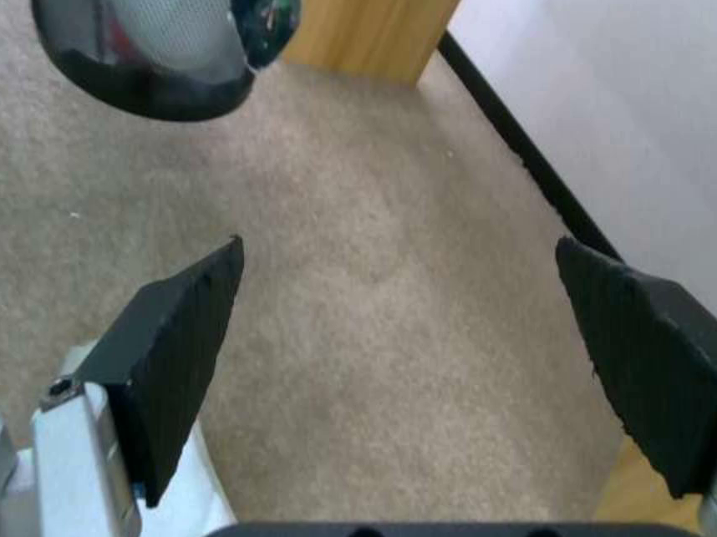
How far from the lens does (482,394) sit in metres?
0.50

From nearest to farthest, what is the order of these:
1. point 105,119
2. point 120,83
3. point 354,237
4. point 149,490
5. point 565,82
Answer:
point 149,490 < point 120,83 < point 105,119 < point 354,237 < point 565,82

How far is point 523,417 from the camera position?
0.52 meters

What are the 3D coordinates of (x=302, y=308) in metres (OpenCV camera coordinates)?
(-0.058, 0.031, 0.427)

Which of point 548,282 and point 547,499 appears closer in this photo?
point 547,499

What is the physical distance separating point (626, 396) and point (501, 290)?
58.4cm

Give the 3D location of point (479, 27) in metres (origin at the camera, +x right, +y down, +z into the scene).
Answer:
(0.324, -0.487, 1.066)

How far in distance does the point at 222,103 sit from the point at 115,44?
3.44 inches

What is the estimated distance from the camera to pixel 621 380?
0.10 metres

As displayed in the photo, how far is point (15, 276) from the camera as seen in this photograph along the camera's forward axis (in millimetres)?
315

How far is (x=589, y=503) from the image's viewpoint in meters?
0.50

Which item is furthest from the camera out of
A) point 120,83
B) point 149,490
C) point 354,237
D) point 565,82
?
point 565,82

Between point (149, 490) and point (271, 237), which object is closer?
point (149, 490)

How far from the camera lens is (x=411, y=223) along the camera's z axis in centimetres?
61.7

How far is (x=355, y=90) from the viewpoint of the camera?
746 mm

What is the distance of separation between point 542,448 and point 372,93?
1.772ft

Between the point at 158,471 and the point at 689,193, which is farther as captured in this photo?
the point at 689,193

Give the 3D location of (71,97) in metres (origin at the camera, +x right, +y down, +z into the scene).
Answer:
(-0.302, -0.135, 0.428)

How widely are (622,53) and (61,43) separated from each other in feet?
3.26

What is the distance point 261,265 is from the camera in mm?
430

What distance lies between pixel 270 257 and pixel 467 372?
0.867ft

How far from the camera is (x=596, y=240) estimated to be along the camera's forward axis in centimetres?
92.8
